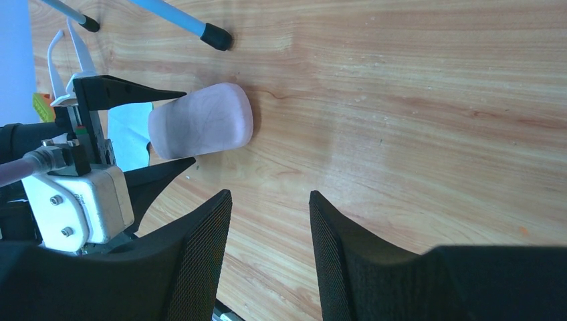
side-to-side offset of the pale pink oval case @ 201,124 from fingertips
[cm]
For the pale pink oval case @ 201,124: 6.9 centimeters to the left.
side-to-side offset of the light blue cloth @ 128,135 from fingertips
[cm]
For the light blue cloth @ 128,135: 22.7 centimeters to the left.
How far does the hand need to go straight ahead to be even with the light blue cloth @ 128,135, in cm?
Roughly 22.7 centimeters ahead of the tips.
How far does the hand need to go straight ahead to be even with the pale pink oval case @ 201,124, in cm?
Roughly 11.7 centimeters.
